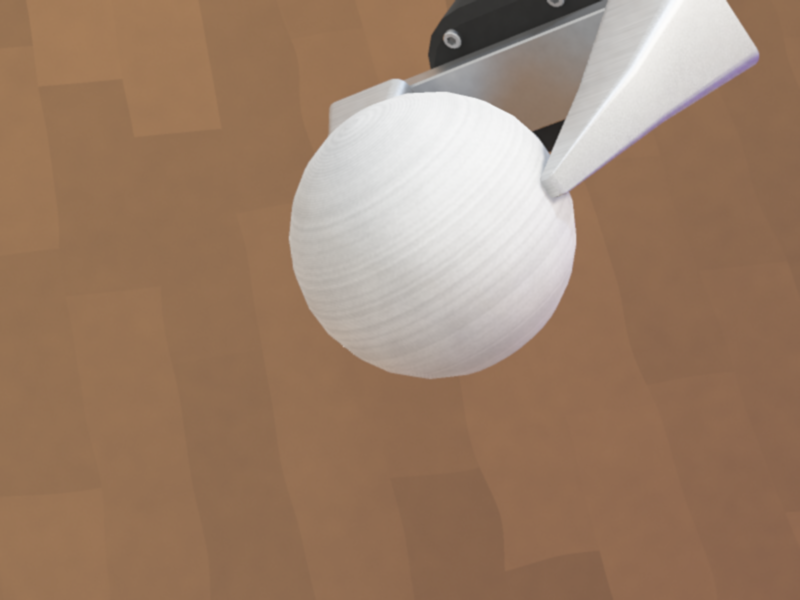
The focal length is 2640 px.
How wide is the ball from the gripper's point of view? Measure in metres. 0.061 metres.
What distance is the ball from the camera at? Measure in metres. 0.583 metres.
